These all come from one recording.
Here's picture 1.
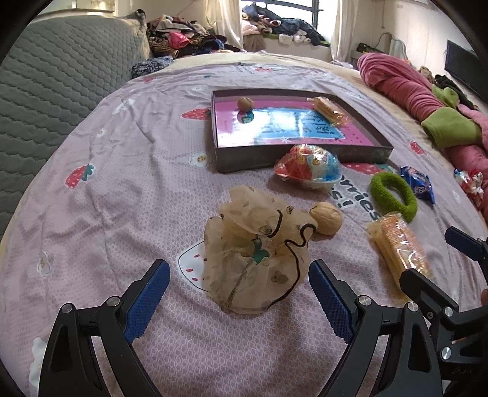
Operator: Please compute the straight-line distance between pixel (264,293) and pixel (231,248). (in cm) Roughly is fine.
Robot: 4 centimeters
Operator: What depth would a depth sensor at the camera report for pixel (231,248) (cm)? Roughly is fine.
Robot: 13 centimeters
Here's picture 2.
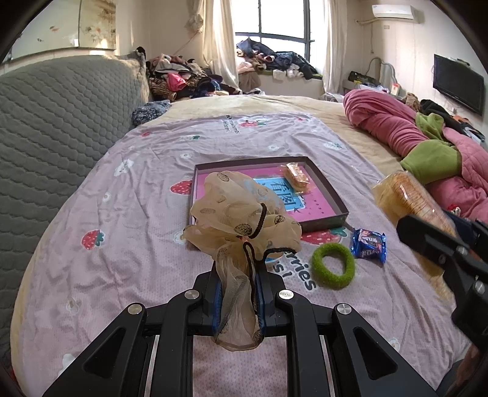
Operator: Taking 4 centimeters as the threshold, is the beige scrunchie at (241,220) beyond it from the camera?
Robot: yes
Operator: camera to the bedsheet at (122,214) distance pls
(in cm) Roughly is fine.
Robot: 37 centimeters
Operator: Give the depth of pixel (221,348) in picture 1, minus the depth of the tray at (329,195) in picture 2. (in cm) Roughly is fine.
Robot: -29 centimeters
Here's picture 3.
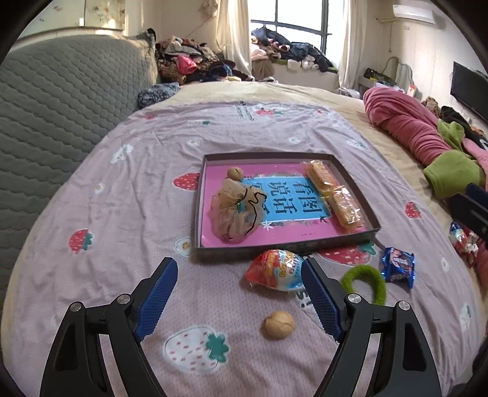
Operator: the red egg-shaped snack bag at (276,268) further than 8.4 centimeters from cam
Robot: yes
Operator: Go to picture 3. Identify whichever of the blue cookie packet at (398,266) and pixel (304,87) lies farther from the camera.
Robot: pixel (304,87)
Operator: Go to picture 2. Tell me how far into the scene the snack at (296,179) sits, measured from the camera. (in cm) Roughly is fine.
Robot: 41 centimeters
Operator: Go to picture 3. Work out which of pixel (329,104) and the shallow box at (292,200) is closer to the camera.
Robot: the shallow box at (292,200)
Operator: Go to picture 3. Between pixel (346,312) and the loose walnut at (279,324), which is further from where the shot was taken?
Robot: the loose walnut at (279,324)
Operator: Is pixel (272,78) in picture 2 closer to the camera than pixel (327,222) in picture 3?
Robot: no
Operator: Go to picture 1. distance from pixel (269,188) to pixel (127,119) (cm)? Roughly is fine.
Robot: 37 centimeters
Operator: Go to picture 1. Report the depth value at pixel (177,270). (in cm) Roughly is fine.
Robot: 14 centimeters
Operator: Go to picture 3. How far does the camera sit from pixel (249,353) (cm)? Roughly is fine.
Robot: 16 centimeters
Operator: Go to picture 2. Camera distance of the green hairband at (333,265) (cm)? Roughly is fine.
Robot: 27 centimeters
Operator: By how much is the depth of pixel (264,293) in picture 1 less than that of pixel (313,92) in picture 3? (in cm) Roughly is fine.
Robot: 101 centimeters
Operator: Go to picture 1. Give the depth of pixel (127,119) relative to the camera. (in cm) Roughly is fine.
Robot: 33 centimeters
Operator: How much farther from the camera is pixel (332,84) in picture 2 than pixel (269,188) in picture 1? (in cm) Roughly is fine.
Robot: 196 centimeters
